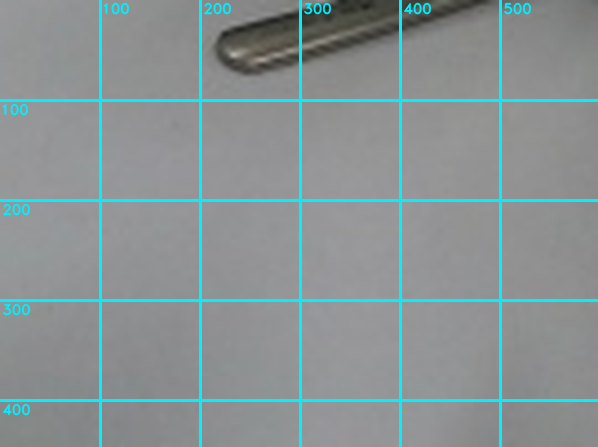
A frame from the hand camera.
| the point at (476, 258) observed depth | 7.3 inches |
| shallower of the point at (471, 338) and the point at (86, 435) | The point at (86, 435) |
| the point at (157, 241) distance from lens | 6.9 inches |
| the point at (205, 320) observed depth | 6.5 inches |
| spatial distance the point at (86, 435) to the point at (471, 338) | 2.7 inches |
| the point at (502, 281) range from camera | 7.2 inches |
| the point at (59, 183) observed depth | 7.1 inches |
